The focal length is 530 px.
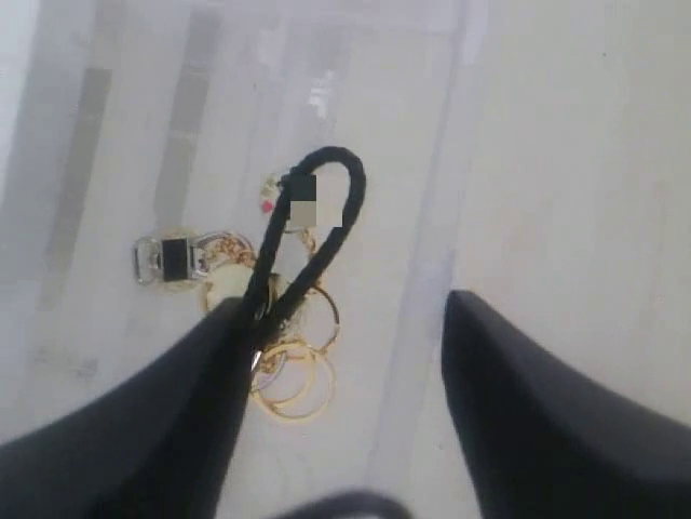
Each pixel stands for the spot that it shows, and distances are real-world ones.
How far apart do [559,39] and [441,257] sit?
0.504 feet

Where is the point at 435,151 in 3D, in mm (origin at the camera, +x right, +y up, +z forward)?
(60, 54, 346)

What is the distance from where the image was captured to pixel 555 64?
1.090 feet

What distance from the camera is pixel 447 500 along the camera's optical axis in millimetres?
328

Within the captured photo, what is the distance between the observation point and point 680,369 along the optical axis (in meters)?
0.306

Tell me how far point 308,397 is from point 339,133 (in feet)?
0.584

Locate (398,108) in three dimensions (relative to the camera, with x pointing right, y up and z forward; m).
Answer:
(0.037, 0.084, 0.353)

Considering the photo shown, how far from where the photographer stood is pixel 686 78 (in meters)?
0.315

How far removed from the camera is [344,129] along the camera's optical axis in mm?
360

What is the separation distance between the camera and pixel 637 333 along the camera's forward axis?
0.313m

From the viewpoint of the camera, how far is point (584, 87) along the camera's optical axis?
327 millimetres

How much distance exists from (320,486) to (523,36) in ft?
1.034

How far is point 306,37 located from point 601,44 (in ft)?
0.594

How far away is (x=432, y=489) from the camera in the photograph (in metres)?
0.331

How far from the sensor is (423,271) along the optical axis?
1.123 feet

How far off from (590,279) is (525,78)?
0.426ft

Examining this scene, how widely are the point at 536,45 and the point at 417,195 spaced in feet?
0.386

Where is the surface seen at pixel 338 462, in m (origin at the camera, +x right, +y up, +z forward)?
(-0.003, -0.147, 0.346)
